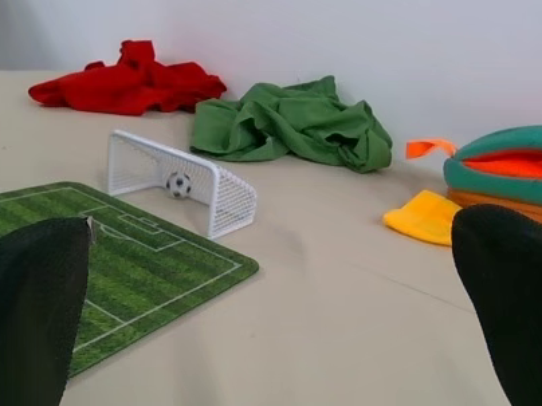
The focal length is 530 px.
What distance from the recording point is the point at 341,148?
0.666 m

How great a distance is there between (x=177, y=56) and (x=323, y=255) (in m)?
0.632

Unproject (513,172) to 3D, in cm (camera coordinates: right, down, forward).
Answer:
(22.7, -3.0, 50.2)

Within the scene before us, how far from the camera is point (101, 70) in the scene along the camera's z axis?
29.87 inches

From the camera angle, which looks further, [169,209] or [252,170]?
[252,170]

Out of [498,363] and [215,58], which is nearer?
[498,363]

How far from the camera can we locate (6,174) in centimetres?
43.3

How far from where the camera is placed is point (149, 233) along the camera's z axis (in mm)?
375

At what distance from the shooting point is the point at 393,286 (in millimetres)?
372

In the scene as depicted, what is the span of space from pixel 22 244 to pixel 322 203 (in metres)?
0.457

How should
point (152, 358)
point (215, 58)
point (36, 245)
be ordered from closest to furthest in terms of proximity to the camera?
1. point (36, 245)
2. point (152, 358)
3. point (215, 58)

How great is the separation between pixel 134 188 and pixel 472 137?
0.455 metres

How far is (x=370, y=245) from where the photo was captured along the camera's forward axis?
43.5 cm

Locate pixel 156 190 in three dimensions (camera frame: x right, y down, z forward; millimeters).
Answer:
(-101, -12, 464)

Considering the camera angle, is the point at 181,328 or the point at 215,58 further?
the point at 215,58

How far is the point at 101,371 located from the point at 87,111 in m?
0.551

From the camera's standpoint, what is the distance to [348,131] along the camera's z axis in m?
0.665

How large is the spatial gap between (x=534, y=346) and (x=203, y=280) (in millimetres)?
263

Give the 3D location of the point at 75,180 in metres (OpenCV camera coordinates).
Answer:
(-0.169, -0.021, 0.454)

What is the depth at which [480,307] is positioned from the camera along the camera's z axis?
93mm

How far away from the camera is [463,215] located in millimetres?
98

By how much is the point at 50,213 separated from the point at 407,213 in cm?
31.6

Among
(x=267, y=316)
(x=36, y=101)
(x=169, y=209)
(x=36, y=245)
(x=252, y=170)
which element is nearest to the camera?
(x=36, y=245)
